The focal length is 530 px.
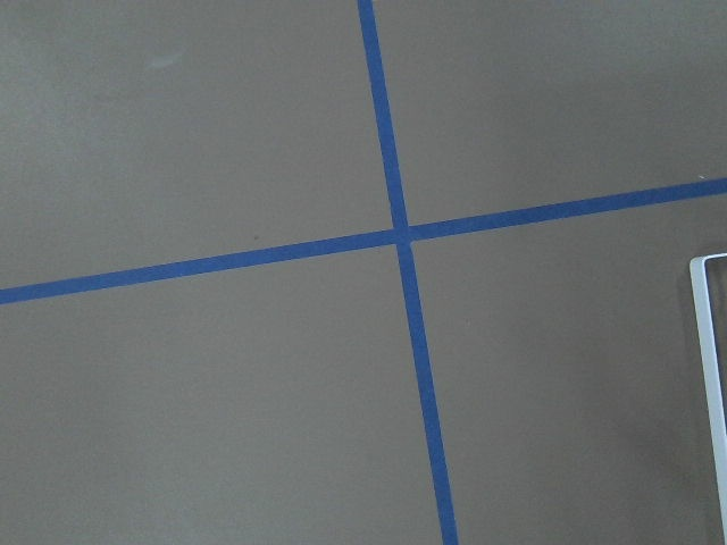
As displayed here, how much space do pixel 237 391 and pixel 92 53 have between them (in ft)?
0.860

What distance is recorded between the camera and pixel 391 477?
35.3 centimetres

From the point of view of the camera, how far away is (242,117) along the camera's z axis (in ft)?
1.207

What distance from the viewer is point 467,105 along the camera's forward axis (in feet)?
1.176

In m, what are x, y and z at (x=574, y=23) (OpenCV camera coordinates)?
(0.143, -0.170, 0.356)

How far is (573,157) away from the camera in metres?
0.353

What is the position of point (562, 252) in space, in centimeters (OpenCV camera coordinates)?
(13.2, -1.5, 35.0)

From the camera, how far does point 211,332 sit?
364mm

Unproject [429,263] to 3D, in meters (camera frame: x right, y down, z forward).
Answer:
(0.045, -0.007, 0.356)

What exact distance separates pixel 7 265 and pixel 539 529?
0.409 m

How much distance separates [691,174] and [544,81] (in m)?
0.114

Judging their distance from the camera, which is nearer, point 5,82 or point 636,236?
point 636,236

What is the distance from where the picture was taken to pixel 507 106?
1.170ft

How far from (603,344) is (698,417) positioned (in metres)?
0.075

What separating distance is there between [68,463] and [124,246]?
15.6cm

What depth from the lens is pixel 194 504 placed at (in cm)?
36.0

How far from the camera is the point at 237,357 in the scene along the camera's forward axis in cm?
36.2

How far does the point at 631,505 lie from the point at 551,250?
174mm

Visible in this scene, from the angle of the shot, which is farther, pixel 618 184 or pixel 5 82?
pixel 5 82

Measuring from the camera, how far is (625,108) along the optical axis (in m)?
0.352

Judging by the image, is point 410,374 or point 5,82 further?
point 5,82
